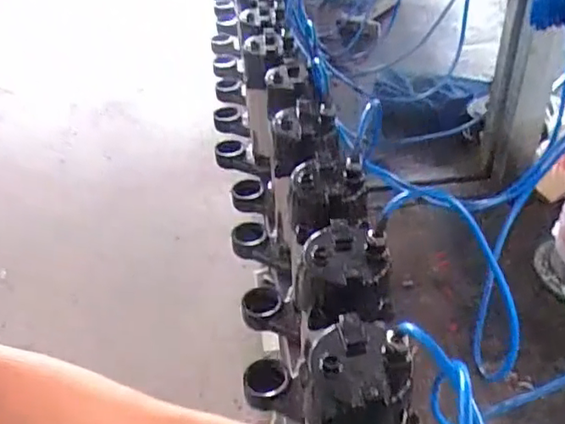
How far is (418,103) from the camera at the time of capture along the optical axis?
1.173m

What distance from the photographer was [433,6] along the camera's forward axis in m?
1.726

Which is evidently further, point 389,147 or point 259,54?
point 389,147

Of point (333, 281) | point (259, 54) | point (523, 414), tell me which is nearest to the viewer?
point (333, 281)

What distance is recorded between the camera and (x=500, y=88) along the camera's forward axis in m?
1.013

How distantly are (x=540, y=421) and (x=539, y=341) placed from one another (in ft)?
0.475

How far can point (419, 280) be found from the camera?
88.9cm

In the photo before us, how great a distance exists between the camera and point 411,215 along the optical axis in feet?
3.302

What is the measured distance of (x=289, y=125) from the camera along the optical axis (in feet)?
2.551

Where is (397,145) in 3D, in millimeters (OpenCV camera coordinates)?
(220, -127, 1116)

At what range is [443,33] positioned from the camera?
135.2cm

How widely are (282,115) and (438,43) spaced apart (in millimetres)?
717

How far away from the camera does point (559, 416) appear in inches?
26.89

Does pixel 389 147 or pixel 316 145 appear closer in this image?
pixel 316 145

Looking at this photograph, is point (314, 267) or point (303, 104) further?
point (303, 104)

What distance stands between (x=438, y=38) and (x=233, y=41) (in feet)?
1.919

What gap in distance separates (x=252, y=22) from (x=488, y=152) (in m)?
0.500

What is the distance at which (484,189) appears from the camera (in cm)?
107.7

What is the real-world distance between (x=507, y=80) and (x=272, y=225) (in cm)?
46.9

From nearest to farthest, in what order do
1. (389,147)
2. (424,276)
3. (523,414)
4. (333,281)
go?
(333,281) → (523,414) → (424,276) → (389,147)

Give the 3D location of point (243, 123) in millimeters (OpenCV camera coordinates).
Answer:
(-77, -178, 1197)

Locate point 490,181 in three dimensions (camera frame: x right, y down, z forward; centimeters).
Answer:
(38.4, -5.7, 106.7)

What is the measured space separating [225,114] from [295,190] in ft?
1.946
